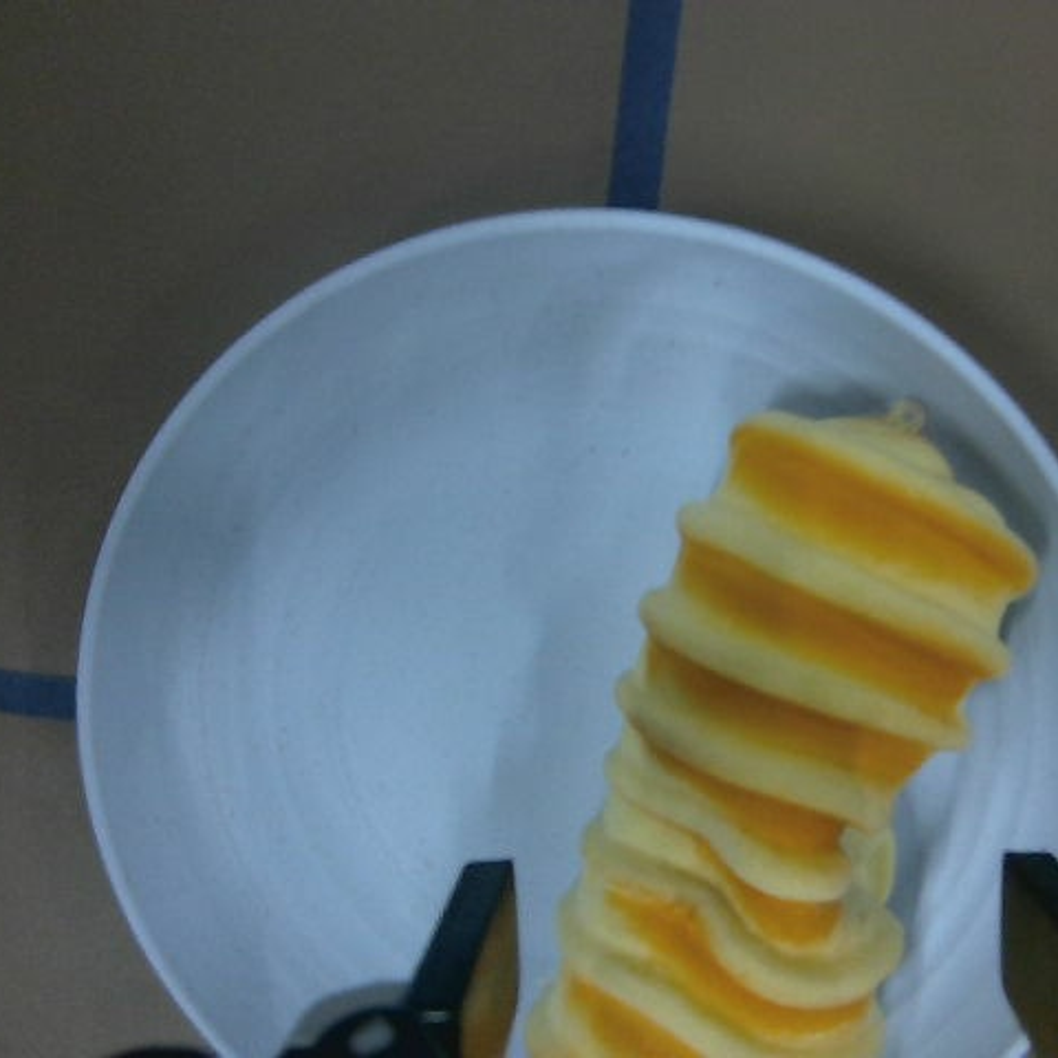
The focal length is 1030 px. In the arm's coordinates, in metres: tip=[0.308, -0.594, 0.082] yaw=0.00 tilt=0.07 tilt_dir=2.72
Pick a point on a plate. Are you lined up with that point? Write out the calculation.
Plate: at (389, 541)
Spot straight below the gripper: (752, 809)
Gap right in the picture ~ -0.082 m
Gap up in the picture ~ 0.050 m
Picture right, in the arm's axes = (cos(yaw), sin(yaw)) = (cos(0.00), sin(0.00)) = (1.000, 0.000)
Picture up, in the arm's axes = (-sin(yaw), cos(yaw)) = (0.000, 1.000)
Move = gap right * picture right + gap up * picture up = -0.082 * (1.000, 0.000) + 0.050 * (0.000, 1.000) = (-0.082, 0.050) m
Goal = tip + move = (0.308, -0.594) + (-0.082, 0.050) = (0.226, -0.544) m
Length of the move = sqrt((-0.082)**2 + 0.050**2) = 0.096 m
Lined up (within 0.02 m)? 0.096 >= 0.02, so no
